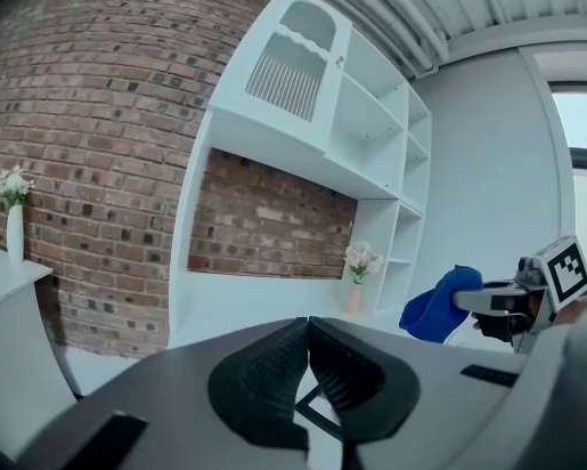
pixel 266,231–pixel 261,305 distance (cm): 29.7
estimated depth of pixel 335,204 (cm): 86.8
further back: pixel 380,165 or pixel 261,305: pixel 380,165
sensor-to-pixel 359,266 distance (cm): 56.5
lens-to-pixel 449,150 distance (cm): 83.5
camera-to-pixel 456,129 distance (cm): 78.8
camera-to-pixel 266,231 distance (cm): 72.2
